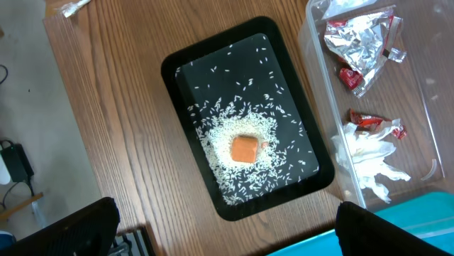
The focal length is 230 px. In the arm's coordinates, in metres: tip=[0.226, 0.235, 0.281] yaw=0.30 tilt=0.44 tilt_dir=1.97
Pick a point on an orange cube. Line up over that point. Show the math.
Orange cube: at (245, 145)
Where the gripper would land: (234, 147)
Error right in the picture ~ 0.016 m
Error up in the picture ~ 0.004 m
Picture right, in the arm's axes = (cos(yaw), sin(yaw)) = (cos(0.30), sin(0.30)) = (0.955, 0.296)
Picture up, in the arm's axes = (-sin(yaw), cos(yaw)) = (-0.296, 0.955)
Move = error right * picture right + error up * picture up = 0.016 * (0.955, 0.296) + 0.004 * (-0.296, 0.955) = (0.014, 0.009) m
New position = tip + move = (0.226, 0.235) + (0.014, 0.009) = (0.240, 0.244) m
Distance to move = sqrt(0.014**2 + 0.009**2) = 0.017 m
Lined up already (within 0.02 m)? 0.017 < 0.02, so yes
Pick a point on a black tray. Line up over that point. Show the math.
Black tray: at (260, 25)
Where the gripper would land: (234, 147)
Error right in the picture ~ 0.039 m
Error up in the picture ~ 0.194 m
Picture right, in the arm's axes = (cos(yaw), sin(yaw)) = (cos(0.30), sin(0.30)) = (0.955, 0.296)
Picture up, in the arm's axes = (-sin(yaw), cos(yaw)) = (-0.296, 0.955)
Move = error right * picture right + error up * picture up = 0.039 * (0.955, 0.296) + 0.194 * (-0.296, 0.955) = (-0.020, 0.197) m
New position = tip + move = (0.226, 0.235) + (-0.020, 0.197) = (0.206, 0.432) m
Distance to move = sqrt((-0.020)**2 + 0.197**2) = 0.198 m
Lined up already (within 0.02 m)? 0.198 >= 0.02, so no
